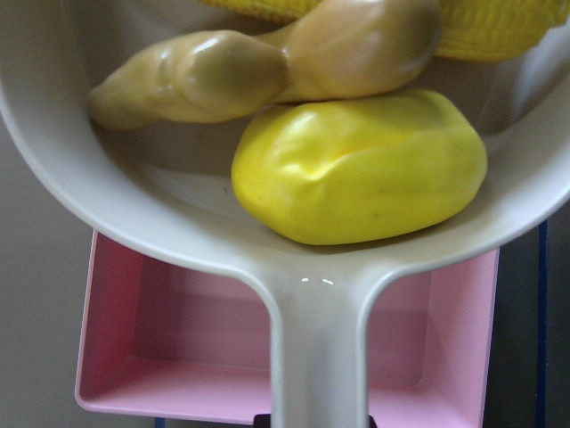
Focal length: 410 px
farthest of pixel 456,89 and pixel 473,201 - pixel 456,89
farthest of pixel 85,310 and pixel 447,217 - pixel 85,310
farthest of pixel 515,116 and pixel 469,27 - pixel 515,116
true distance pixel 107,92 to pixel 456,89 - 14.0 cm
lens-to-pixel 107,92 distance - 15.2 cm
